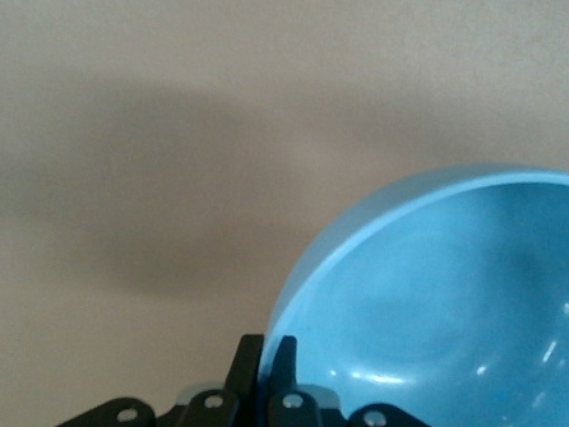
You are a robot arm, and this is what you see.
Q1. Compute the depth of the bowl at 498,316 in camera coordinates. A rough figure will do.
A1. around 19 centimeters

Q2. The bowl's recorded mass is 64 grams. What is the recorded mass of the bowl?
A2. The recorded mass of the bowl is 64 grams.

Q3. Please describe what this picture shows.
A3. A black gripper holds the rim of a light blue bowl in front of a plain beige surface marked by soft shadows.

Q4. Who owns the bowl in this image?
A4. The owner of the bowl cannot be determined from the photo.

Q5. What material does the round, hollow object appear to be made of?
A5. Glazed ceramic or glossy plastic

